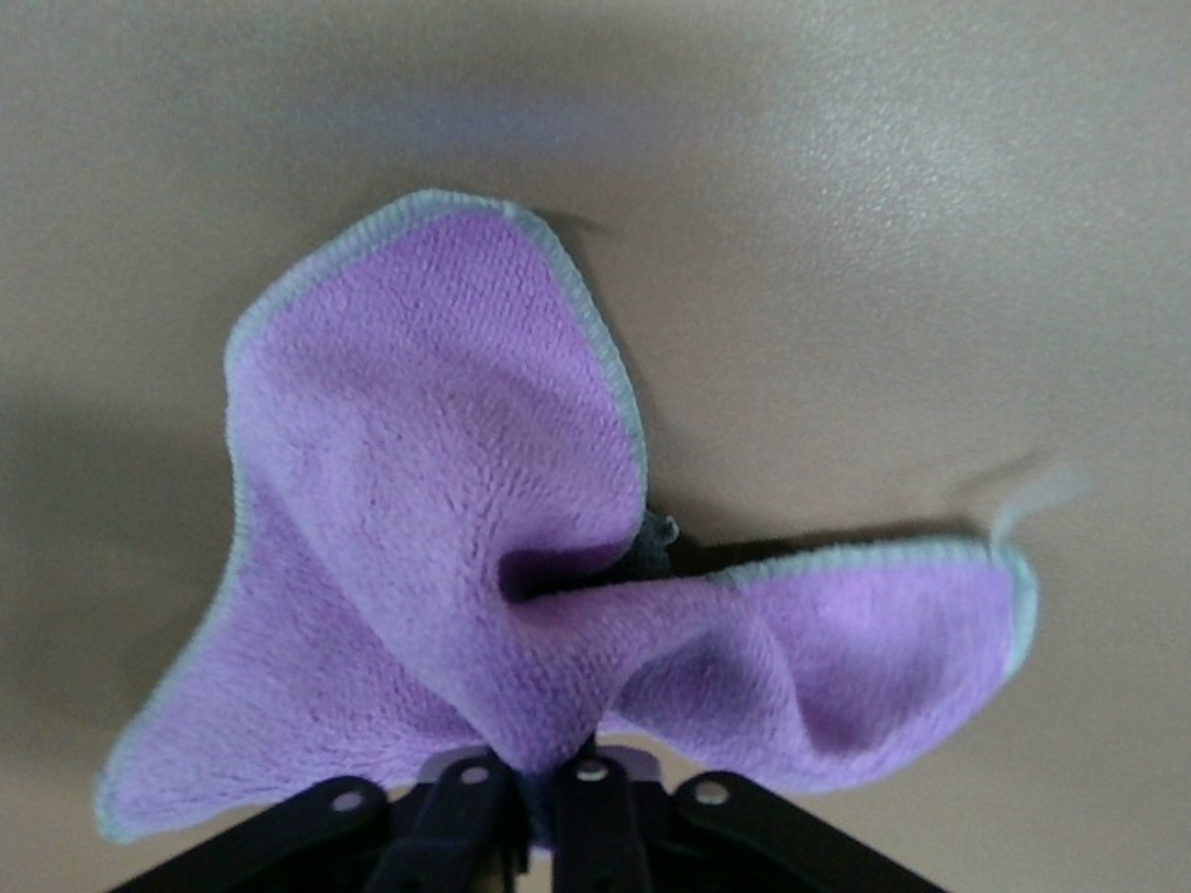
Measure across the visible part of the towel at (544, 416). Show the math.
Physical size: about 10.2 cm
Edge pixels: (530, 215), (568, 756)
Apparent size = sqrt((568 - 530)^2 + (756 - 215)^2) = 542 px
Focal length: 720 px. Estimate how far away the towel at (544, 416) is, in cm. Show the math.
Depth = focal length * physical size / apparent size = 720 * 10.2 / 542 = 13.5 cm
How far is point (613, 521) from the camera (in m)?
0.148
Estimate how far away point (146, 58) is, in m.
0.136
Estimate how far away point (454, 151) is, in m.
0.139
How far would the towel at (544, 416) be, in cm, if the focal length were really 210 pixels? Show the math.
Depth = focal length * physical size / apparent size = 210 * 10.2 / 542 = 4.0 cm
